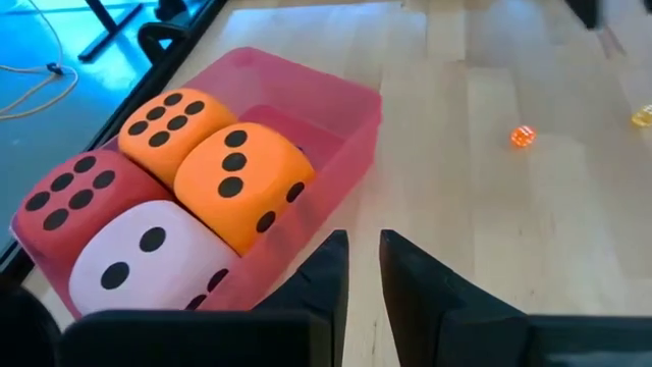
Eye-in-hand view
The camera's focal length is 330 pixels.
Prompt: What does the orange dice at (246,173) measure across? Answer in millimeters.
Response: 79 mm.

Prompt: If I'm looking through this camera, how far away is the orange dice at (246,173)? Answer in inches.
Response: 8.7 in.

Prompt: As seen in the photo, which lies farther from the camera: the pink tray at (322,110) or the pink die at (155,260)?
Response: The pink tray.

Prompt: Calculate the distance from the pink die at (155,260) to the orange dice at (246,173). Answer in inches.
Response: 3.0 in.

